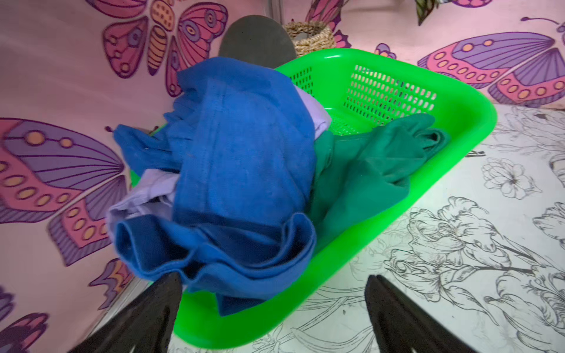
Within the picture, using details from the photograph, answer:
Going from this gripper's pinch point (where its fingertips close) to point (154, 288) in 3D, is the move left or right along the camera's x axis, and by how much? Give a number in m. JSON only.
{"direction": "left", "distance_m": 0.051}

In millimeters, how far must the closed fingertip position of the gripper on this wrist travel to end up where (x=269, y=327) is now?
45

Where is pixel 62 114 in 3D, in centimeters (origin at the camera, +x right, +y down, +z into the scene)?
(-21.7, -5.7, 20.3)

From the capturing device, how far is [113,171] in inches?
9.98

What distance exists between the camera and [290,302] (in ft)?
0.417

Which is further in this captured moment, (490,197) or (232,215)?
(490,197)

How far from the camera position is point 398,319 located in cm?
7.4

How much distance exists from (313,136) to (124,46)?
0.252m

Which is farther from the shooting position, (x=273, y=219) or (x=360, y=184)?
(x=273, y=219)

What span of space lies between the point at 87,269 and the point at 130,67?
24.5cm

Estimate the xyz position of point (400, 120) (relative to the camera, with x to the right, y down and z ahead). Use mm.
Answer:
(152, -59, 237)

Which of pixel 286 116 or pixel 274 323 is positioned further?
pixel 286 116

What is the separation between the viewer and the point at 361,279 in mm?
215

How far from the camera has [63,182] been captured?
21.4 cm

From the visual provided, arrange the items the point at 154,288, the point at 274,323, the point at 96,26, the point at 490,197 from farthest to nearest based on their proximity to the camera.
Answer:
the point at 490,197
the point at 96,26
the point at 274,323
the point at 154,288

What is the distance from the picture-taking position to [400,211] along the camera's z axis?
156mm

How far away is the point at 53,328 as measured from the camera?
0.236 metres

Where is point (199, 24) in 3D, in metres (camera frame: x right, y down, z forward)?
(-0.119, -0.222, 0.317)

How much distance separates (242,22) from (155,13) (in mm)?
143

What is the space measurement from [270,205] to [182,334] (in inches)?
4.01

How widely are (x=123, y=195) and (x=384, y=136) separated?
347 mm

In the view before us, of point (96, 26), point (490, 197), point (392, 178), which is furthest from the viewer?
point (490, 197)

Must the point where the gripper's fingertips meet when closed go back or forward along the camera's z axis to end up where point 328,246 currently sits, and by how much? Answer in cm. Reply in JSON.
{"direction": "forward", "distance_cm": 5.2}

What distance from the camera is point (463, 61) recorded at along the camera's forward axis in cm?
36.0

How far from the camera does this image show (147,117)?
10.88 inches

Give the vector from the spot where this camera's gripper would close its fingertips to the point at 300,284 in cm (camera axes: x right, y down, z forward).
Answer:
(1.8, 2.0, 3.8)

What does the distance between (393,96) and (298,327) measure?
323 mm
